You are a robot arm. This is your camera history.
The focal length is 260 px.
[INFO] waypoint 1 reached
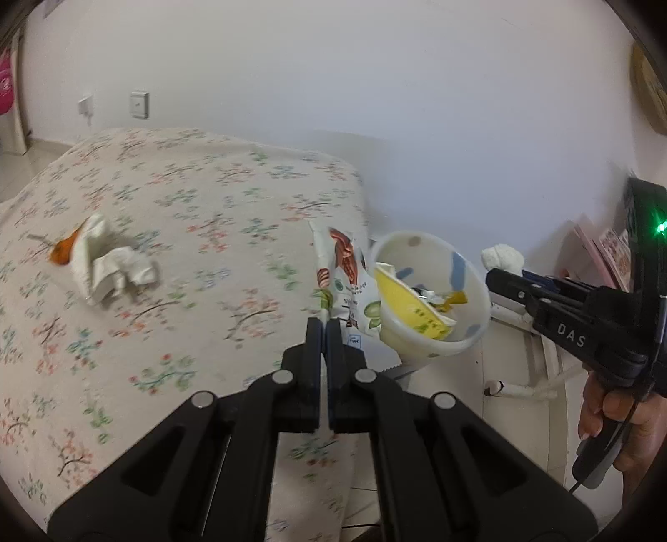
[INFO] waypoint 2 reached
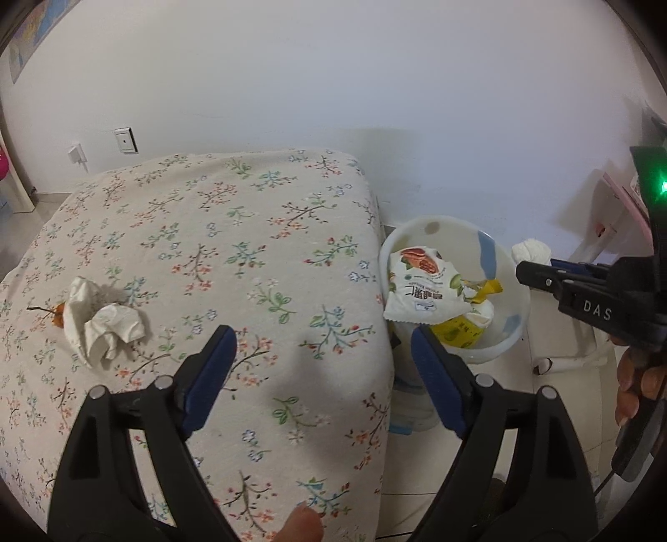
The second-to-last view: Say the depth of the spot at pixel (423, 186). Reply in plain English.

Depth: 53.4 cm.

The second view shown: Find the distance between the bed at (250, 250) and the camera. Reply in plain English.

Depth: 23.9 cm.

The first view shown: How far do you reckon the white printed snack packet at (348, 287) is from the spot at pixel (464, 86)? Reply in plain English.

About 48.2 cm, straight-line.

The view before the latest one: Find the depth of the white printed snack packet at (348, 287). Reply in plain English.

Looks like 15.4 cm.

